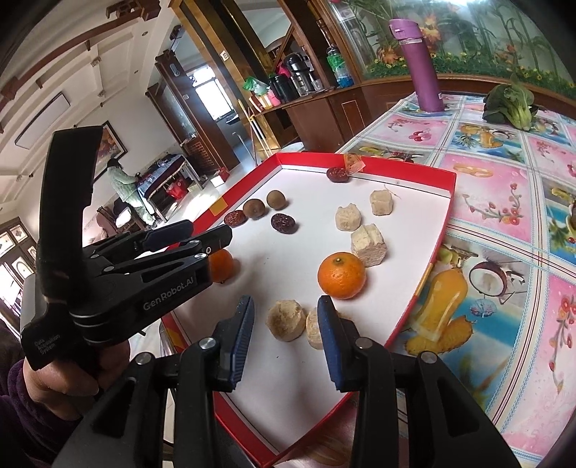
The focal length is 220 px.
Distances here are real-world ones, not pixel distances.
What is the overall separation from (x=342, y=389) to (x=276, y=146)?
2205mm

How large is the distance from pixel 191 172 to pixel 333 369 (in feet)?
12.655

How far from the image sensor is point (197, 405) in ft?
0.153

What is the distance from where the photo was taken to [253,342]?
15.2 cm

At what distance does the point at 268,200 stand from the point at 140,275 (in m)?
0.178

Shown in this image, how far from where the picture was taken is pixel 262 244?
22.8cm

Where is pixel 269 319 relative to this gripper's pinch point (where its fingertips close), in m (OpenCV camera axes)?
(-0.012, 0.015, 0.014)

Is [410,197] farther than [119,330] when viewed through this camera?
Yes

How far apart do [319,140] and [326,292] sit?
160.2 cm

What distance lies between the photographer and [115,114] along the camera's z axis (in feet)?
9.882

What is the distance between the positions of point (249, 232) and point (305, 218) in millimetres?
67

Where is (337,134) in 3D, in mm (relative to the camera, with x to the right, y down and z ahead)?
(353, -745, 1355)

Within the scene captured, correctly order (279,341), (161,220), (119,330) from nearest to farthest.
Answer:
(119,330), (279,341), (161,220)

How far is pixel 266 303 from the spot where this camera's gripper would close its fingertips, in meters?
0.048

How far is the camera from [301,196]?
0.865 feet

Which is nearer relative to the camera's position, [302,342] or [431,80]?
[302,342]

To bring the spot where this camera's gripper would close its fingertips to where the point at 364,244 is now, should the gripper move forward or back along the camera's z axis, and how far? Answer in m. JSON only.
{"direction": "forward", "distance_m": 0.019}

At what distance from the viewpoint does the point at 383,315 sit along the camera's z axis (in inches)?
5.09

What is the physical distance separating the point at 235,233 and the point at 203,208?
269.1cm

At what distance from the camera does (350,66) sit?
3.324ft

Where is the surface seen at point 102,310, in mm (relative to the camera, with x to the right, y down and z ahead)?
(-78, 29, 67)

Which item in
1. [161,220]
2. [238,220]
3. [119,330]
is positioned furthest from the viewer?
[161,220]

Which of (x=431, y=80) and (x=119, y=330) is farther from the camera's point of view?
(x=431, y=80)

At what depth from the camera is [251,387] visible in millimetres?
127

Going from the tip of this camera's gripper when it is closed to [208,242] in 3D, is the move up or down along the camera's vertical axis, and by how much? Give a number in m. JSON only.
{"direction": "up", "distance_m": 0.037}

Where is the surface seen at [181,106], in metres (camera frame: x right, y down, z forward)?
(-1.666, -2.215, 2.790)

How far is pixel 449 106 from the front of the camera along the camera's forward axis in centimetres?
32.8
